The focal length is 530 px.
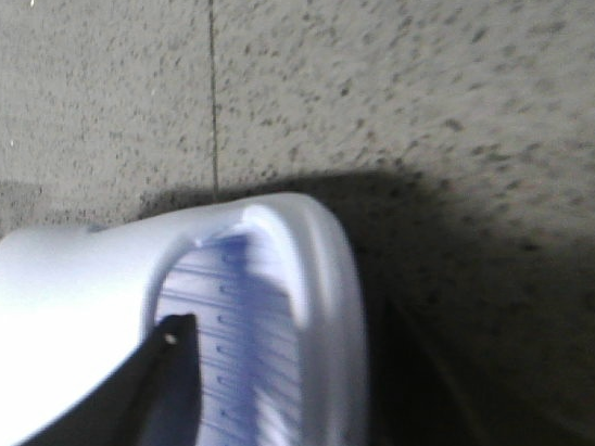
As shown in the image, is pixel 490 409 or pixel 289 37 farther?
pixel 289 37

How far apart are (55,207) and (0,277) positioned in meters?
0.127

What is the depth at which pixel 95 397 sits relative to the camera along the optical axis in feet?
0.267

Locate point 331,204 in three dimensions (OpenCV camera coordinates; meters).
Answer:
(0.009, -0.005, 0.142)

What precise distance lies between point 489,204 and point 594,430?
0.149 feet

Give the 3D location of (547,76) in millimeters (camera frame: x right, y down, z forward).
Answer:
(49, -29, 106)

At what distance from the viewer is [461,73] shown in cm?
11.8

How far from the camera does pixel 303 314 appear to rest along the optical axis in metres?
0.101

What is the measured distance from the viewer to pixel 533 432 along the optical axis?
7.1 centimetres

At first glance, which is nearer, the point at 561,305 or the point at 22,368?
the point at 561,305

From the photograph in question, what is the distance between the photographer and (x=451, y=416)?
0.077 metres

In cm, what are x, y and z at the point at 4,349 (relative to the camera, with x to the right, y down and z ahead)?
(-7.6, 3.3, 13.8)

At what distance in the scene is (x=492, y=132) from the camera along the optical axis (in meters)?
0.114

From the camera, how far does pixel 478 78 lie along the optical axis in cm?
11.6

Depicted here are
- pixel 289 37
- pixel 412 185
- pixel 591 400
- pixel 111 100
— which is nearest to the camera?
pixel 591 400

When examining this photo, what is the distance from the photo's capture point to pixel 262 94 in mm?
162

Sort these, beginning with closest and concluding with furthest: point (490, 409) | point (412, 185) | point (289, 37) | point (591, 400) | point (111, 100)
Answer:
point (490, 409) → point (591, 400) → point (412, 185) → point (289, 37) → point (111, 100)

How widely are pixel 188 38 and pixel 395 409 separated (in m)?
0.143

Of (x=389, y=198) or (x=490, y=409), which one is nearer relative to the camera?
(x=490, y=409)

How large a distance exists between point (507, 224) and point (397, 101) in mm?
39

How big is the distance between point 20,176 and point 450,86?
260 mm

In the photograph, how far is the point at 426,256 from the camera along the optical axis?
12.3 centimetres
